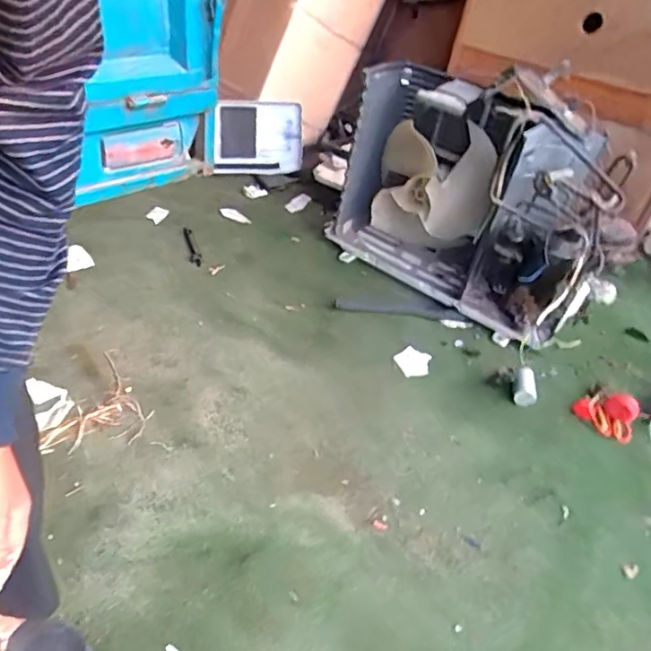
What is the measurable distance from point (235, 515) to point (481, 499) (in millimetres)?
529

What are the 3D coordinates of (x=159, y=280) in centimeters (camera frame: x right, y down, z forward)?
(-50.9, -13.6, 167.9)

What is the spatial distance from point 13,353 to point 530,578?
100.4 cm

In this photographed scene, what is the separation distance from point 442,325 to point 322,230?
1.886ft

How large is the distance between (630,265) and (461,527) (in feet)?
4.653

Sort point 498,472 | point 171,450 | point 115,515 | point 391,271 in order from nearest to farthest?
point 115,515
point 171,450
point 498,472
point 391,271

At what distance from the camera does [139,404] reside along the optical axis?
122.3cm

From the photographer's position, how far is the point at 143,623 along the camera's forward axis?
86.5 cm

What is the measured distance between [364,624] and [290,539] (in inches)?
7.74

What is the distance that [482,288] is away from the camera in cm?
177.9

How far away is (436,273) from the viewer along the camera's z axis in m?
1.852

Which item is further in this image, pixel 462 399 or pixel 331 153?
pixel 331 153

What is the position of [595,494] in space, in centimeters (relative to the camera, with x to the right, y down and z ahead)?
(61.0, 38.6, 128.5)

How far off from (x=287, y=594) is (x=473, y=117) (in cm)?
135.4

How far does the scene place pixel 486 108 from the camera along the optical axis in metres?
1.607

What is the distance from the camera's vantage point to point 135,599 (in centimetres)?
89.9

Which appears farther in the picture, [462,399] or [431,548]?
[462,399]

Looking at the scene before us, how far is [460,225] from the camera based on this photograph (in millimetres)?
1655

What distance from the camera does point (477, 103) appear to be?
1.647 meters

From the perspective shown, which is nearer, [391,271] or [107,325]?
[107,325]

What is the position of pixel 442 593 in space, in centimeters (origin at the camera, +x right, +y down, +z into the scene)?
(21.0, 48.5, 99.7)

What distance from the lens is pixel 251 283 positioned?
174.3 cm

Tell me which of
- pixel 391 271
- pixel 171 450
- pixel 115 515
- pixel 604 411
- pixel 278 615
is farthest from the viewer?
pixel 391 271
